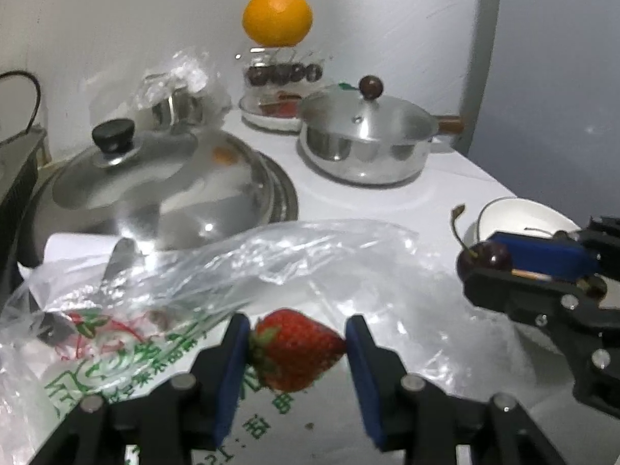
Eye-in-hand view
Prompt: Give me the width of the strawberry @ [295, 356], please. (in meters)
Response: ~0.031 meters.

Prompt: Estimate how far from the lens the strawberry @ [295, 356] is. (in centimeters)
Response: ~10.4 centimeters.

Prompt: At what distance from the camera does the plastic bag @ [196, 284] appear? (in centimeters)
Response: ~17.3 centimeters.

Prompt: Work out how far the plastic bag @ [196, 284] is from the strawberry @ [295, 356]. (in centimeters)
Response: ~9.1 centimeters.

